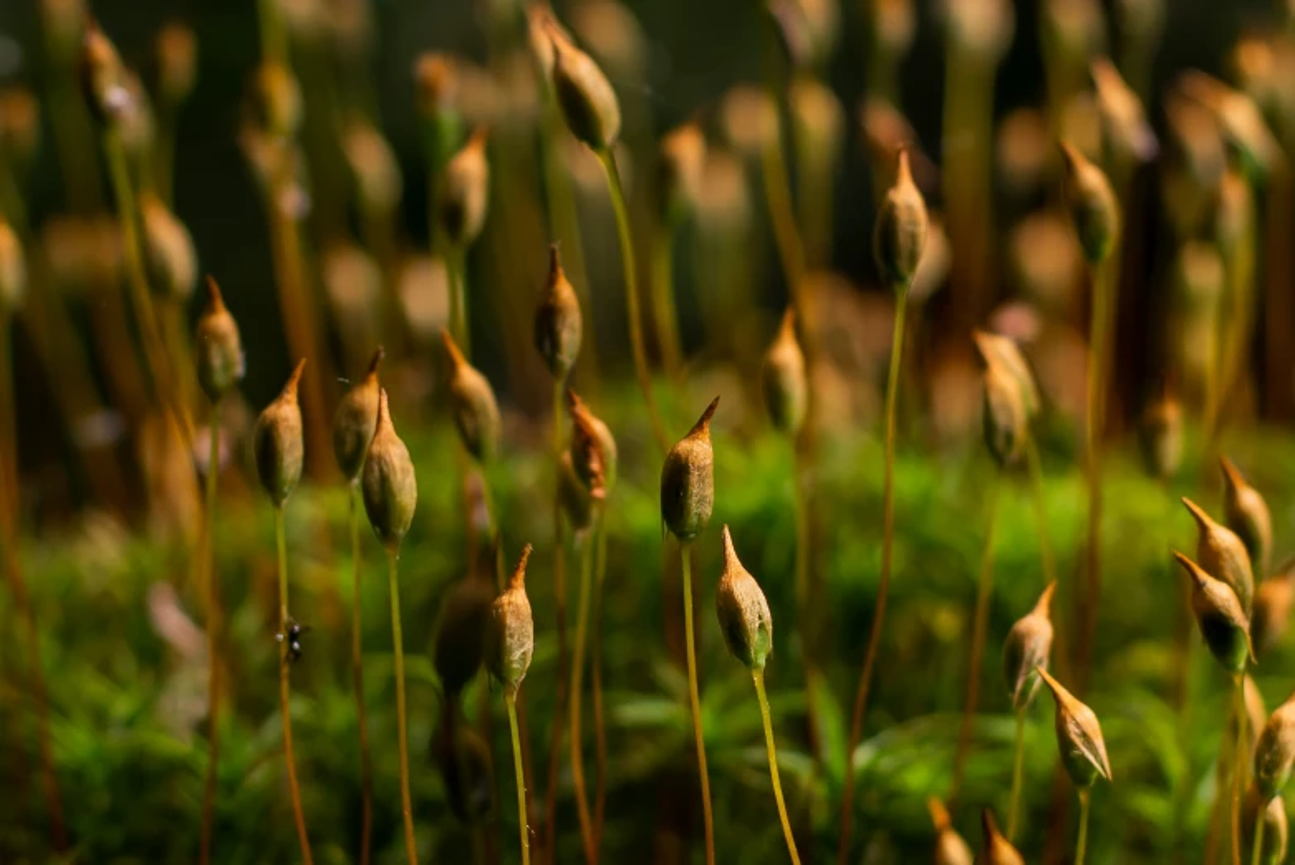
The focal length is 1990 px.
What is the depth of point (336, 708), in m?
0.104
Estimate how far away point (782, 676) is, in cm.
10.8
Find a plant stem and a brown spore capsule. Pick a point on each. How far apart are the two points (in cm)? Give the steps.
Plant stem: at (881, 584), depth: about 8.2 cm
Brown spore capsule: at (388, 481), depth: about 7.2 cm
Offset across the image: about 2.0 cm
Depth offset = 8.2 - 7.2 = 1.0 cm
Total distance = sqrt(offset across the image^2 + depth offset^2) = sqrt(2.0^2 + 1.0^2) = 2.2 cm
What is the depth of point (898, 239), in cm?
7.8
